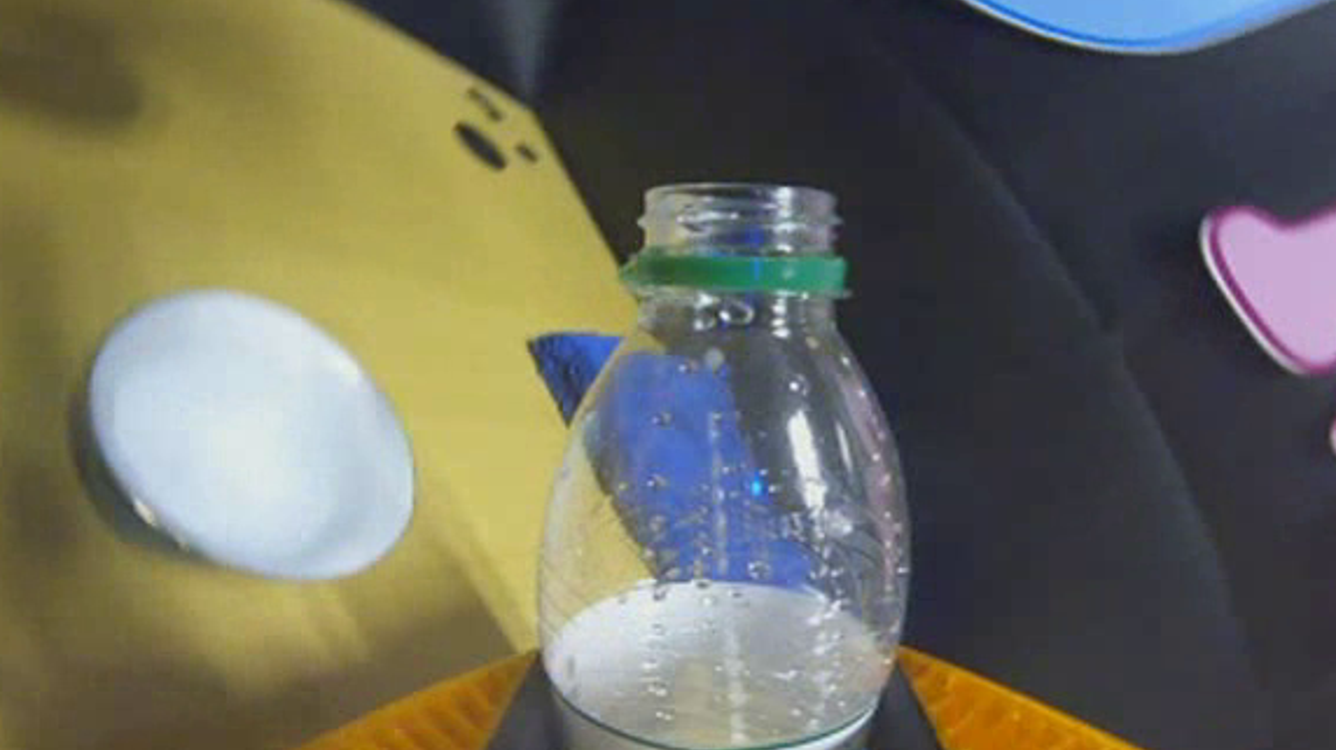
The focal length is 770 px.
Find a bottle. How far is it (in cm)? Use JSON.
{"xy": [725, 561], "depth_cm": 11.0}
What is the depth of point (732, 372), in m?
0.111
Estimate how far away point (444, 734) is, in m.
0.114
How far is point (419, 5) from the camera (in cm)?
59.7
